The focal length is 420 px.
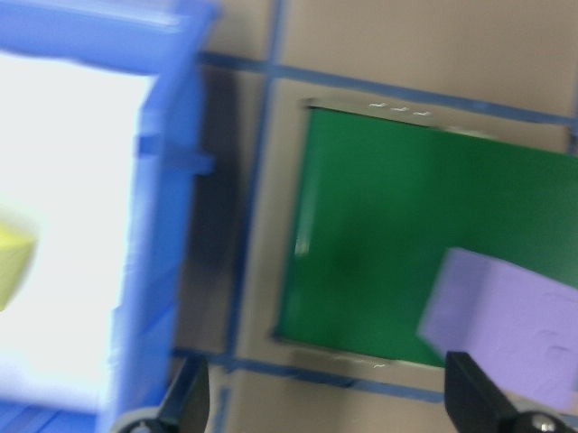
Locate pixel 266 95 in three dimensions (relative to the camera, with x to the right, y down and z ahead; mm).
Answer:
(-20, -94, 322)

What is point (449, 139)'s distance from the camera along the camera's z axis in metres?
0.258

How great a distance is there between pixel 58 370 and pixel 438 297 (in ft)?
0.892

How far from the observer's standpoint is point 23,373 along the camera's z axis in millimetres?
303

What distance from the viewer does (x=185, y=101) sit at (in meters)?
0.264

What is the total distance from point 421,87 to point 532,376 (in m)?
0.212

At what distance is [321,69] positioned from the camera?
321 millimetres

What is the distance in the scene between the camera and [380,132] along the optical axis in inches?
10.08

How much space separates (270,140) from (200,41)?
0.098 metres

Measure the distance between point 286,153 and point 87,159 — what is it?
0.144 m

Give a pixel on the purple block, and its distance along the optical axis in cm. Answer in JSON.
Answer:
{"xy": [507, 319], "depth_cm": 23.3}

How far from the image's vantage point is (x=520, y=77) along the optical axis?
1.055ft

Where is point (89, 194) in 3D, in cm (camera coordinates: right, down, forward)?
(-14.5, -1.6, 29.8)

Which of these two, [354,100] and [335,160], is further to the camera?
[354,100]

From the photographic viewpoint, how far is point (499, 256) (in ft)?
0.863

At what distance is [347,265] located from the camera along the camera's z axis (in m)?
0.261

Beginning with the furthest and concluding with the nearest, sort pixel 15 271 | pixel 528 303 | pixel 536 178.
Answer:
pixel 15 271 > pixel 536 178 > pixel 528 303

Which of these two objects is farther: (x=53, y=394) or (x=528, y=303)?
(x=53, y=394)
